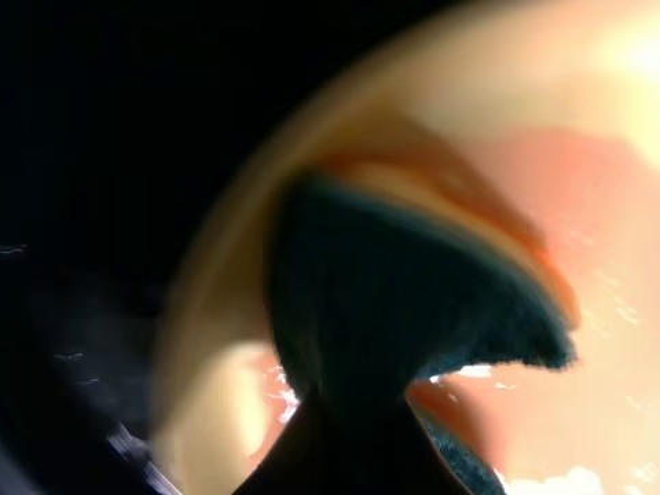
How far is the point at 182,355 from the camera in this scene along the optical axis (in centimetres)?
10.6

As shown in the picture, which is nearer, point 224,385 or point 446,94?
point 446,94

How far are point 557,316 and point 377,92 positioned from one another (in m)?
0.069

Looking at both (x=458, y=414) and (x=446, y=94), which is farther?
(x=458, y=414)

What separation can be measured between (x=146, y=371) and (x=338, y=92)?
0.075 metres

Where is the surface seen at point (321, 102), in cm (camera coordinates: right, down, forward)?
(-0.2, -2.9, 8.9)

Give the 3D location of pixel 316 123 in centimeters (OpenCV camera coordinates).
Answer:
(-0.3, -2.5, 9.1)

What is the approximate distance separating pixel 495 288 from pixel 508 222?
1.5 cm

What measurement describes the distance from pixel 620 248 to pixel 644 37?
4.5 centimetres

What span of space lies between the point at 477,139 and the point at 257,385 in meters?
0.076

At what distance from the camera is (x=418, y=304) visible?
92 mm

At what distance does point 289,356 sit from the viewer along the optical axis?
104 mm

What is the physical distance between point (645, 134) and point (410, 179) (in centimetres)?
4.9

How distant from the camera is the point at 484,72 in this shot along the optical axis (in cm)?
8.5

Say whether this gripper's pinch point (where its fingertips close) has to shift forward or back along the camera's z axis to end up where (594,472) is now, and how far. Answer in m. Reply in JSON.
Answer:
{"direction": "forward", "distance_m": 0.027}

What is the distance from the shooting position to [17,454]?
4.50 inches

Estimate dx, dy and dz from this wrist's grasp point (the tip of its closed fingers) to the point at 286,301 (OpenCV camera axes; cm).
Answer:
(-1.4, -2.2, 0.5)

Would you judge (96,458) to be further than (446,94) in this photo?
Yes

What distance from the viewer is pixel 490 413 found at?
11.5 centimetres

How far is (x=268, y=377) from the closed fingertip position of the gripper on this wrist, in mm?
23

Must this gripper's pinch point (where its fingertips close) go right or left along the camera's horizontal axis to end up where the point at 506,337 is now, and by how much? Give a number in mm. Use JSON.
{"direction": "right", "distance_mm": 38}

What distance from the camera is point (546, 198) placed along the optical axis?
0.313 ft

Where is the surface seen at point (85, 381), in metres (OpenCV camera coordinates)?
(-0.056, 0.031, 0.104)

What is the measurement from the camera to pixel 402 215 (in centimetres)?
9.4

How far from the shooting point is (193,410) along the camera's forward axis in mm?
112
